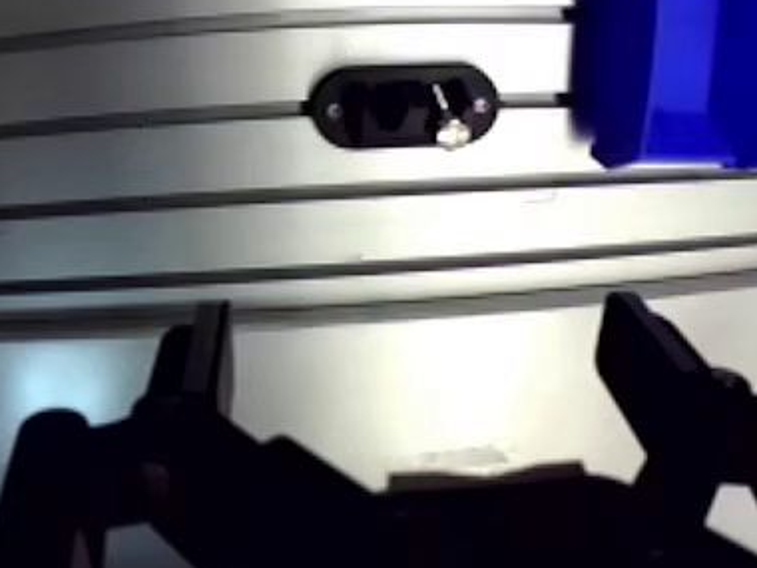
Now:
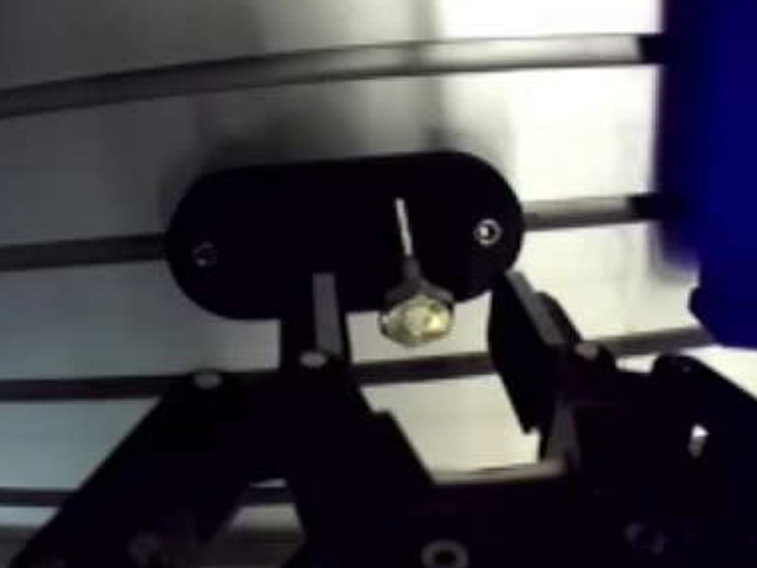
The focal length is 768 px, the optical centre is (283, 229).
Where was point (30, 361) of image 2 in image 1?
[214, 179]
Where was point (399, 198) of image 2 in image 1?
[436, 84]
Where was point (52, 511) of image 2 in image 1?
[208, 286]
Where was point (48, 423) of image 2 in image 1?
[217, 221]
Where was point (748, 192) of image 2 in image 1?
[616, 87]
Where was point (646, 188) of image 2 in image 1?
[565, 89]
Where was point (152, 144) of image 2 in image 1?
[305, 51]
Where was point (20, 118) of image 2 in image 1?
[230, 33]
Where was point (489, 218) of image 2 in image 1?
[482, 98]
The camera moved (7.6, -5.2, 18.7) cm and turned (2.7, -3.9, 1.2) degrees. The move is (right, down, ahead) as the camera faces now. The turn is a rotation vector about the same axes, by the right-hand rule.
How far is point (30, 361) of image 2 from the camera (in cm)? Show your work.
Match in image 1: (214, 179)
Lens distortion: too large to triangulate
Depth by eye ≈ 24.8 cm
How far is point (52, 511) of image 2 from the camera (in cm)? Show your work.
Match in image 1: (208, 286)
Lens distortion: too large to triangulate
Depth by eye ≈ 27.6 cm
